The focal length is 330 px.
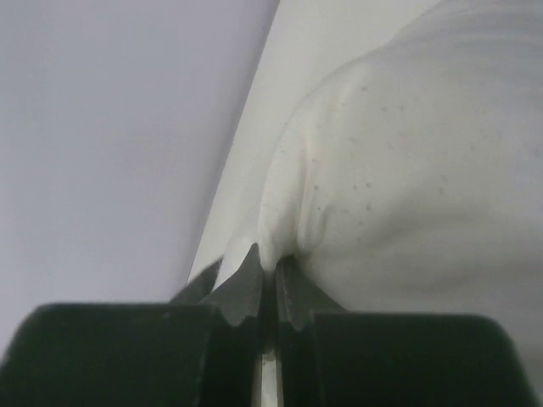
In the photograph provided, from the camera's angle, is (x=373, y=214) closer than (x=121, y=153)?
Yes

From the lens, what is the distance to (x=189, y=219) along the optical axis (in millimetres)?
873

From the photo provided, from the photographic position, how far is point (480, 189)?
160 mm

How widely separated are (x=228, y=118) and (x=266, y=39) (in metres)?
0.18

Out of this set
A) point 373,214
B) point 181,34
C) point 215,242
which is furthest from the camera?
point 215,242

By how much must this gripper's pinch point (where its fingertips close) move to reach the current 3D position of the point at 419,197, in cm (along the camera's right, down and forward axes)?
(7.1, -2.2, 1.0)

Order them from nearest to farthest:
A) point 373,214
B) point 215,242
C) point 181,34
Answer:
point 373,214 → point 181,34 → point 215,242

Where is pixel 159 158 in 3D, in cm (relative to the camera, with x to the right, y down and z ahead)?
(-24.8, -10.4, 70.6)

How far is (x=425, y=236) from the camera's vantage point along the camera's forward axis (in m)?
0.16

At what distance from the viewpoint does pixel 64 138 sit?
579mm

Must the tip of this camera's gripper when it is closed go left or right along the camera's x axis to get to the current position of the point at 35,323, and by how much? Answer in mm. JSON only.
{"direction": "left", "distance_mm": 23}

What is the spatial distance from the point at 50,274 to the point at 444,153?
2.835 ft

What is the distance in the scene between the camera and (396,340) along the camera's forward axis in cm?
3.1

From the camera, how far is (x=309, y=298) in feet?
0.27

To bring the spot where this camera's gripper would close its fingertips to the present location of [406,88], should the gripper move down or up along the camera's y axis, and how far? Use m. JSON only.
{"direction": "up", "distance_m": 0.076}

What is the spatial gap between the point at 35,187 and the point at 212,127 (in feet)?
1.18

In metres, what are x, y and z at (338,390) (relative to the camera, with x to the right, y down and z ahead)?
(0.006, 0.016, 0.029)

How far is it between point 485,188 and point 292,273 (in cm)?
11.8

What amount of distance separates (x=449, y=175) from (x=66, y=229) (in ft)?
2.49

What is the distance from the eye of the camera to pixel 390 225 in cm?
15.7

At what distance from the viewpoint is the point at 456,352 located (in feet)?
0.10

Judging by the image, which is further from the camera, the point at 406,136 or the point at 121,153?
the point at 121,153

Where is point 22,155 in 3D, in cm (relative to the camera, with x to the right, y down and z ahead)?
(-43.4, -8.7, 55.8)

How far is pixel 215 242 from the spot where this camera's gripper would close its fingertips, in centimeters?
72.7

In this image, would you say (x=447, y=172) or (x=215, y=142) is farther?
(x=215, y=142)

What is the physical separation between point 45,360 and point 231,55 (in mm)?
689

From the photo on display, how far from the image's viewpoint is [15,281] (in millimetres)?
713
